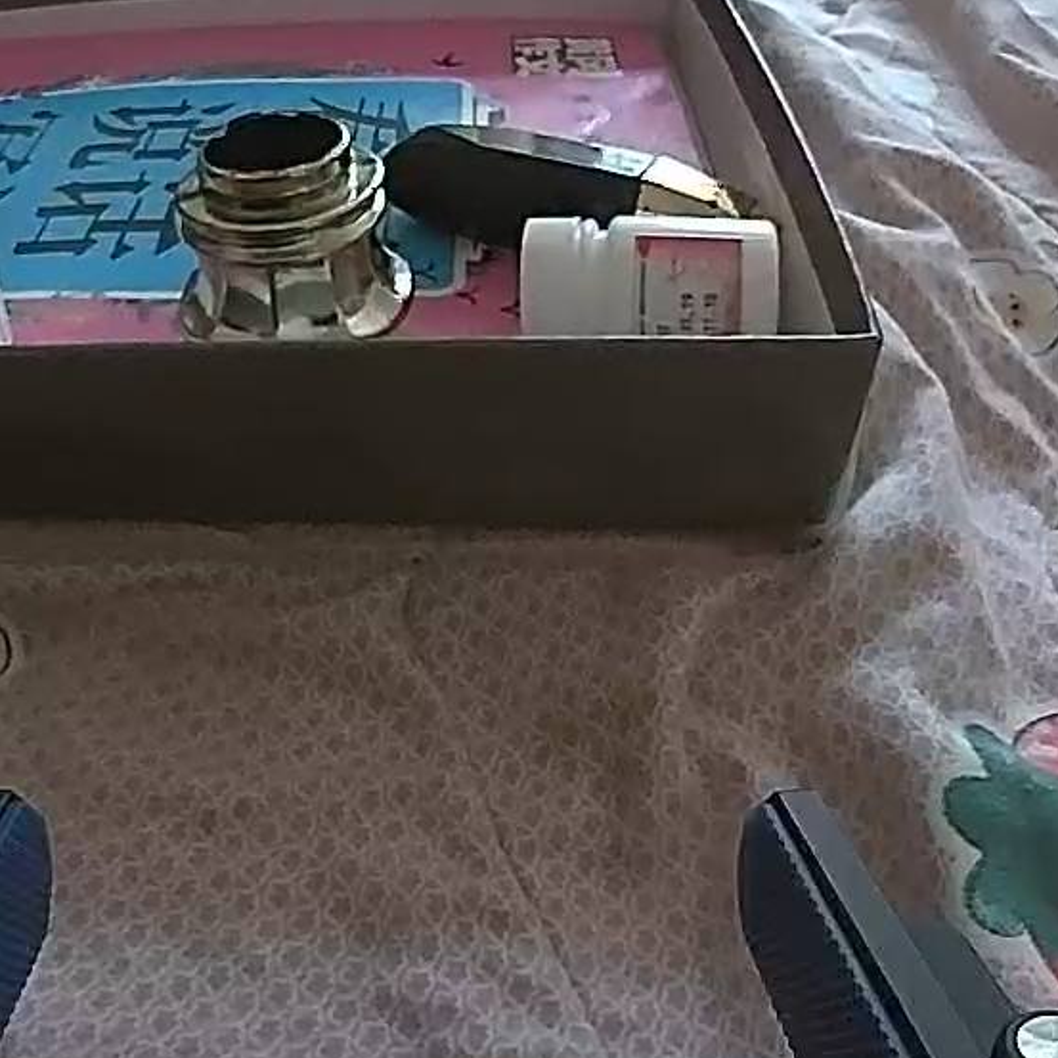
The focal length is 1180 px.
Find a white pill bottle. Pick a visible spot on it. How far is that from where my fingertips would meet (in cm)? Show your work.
Where the fingertips would meet: at (414, 824), depth ≈ 12.9 cm
White pill bottle: at (641, 270), depth ≈ 20.6 cm
Ahead = object depth - fingertip depth = 20.6 - 12.9 = 7.7 cm
Right of the fingertips ≈ 4.1 cm
Down from the fingertips ≈ -7.7 cm
Total distance = sqrt(ahead^2 + right^2 + down^2) = sqrt(7.7^2 + 4.1^2 + (-7.7)^2) = 11.6 cm
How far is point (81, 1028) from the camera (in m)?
0.144
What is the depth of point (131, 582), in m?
0.203
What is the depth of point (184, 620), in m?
0.197
